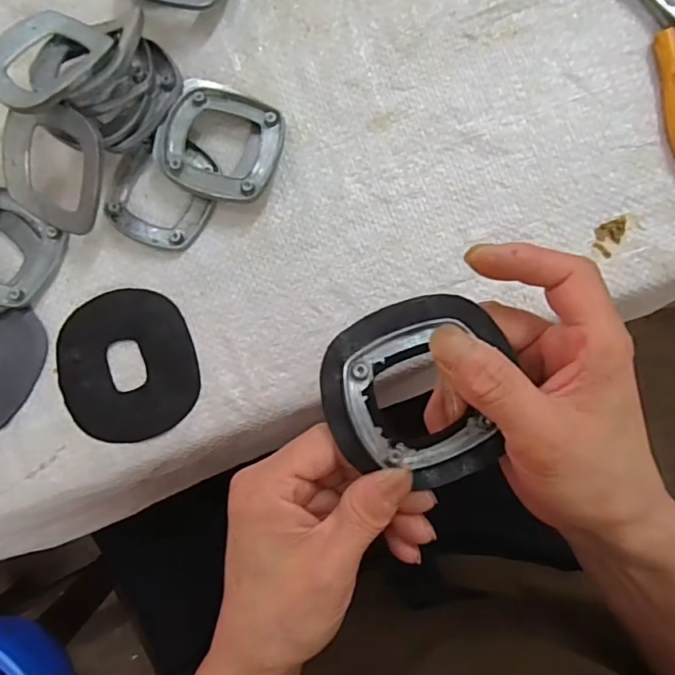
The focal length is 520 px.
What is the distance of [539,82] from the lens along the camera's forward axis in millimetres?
292

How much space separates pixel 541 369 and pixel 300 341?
122mm

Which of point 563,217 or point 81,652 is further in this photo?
point 81,652

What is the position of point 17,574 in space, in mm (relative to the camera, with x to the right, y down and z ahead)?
(-629, 466, 971)

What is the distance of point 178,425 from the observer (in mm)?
281

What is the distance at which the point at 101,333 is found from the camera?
28.5 centimetres

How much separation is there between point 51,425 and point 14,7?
244 mm

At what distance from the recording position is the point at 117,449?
0.917 ft

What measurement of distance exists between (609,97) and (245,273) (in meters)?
0.21

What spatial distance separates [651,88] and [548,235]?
0.300ft

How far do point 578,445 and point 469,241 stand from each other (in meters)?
0.13

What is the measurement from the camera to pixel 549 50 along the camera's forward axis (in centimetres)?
29.2

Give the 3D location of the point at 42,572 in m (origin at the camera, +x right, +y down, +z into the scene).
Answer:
(-0.572, 0.454, 0.959)

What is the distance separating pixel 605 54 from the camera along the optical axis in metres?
0.29

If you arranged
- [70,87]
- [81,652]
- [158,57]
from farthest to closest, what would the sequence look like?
[81,652]
[158,57]
[70,87]

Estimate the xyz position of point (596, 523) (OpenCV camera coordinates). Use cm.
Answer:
(9.8, 7.1, 20.3)

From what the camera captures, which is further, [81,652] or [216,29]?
[81,652]

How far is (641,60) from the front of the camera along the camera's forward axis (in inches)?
11.39

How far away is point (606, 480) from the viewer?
19.8 cm

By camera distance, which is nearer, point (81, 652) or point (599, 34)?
point (599, 34)

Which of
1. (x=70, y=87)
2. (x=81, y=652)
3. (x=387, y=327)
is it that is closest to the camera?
(x=387, y=327)

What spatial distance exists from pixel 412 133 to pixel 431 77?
3.2 cm

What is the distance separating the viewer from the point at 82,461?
280mm
